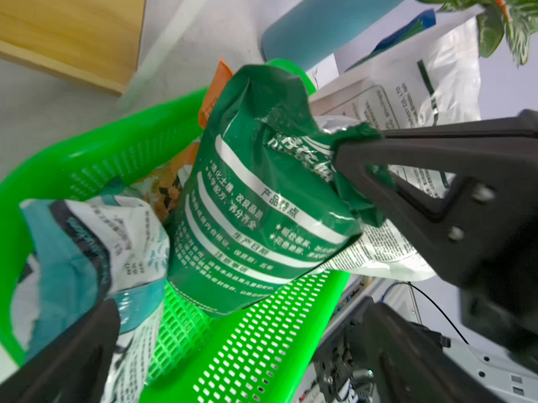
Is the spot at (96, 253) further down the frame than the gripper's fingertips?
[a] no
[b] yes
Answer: a
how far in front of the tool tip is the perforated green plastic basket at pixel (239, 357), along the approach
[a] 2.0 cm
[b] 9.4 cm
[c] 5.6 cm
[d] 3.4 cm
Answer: b
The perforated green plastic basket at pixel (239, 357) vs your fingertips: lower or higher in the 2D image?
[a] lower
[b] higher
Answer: a
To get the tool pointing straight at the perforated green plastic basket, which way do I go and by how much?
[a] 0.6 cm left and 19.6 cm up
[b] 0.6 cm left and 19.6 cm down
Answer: b
